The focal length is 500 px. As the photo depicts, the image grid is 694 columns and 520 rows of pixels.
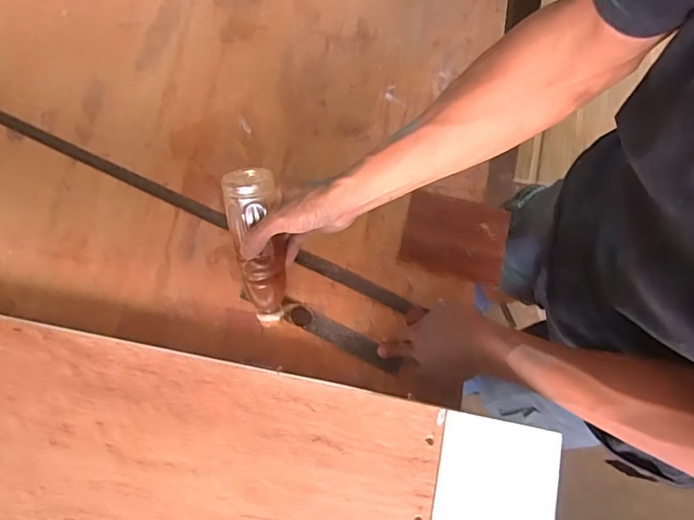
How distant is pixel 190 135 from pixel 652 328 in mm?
629

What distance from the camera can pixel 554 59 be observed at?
0.387 meters

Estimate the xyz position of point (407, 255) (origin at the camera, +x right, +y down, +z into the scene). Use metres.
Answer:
(0.083, -0.006, 0.682)

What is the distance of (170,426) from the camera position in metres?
0.417

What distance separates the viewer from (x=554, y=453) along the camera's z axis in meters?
0.407

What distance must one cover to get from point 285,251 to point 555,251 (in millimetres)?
320

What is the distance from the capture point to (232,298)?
0.668 metres

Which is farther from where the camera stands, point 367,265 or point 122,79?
point 122,79

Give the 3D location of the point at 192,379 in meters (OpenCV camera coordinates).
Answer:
(-0.132, 0.102, 0.426)

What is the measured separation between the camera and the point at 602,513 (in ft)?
4.358

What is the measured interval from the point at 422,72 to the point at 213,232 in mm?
386

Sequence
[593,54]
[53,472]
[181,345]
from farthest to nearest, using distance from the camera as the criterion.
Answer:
[181,345] → [53,472] → [593,54]

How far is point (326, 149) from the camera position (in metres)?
0.722

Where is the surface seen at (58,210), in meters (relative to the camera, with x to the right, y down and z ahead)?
(-0.405, -0.069, 0.699)

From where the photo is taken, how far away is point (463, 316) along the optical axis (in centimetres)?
51.2

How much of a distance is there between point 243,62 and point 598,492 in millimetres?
1412

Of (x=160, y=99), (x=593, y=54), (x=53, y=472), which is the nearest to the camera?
(x=593, y=54)

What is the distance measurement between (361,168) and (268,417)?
0.257 metres

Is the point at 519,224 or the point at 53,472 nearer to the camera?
the point at 53,472

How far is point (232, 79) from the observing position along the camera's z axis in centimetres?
74.0

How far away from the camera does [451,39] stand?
753mm

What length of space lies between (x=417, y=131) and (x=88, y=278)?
1.592 ft

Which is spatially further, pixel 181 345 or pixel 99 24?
pixel 99 24
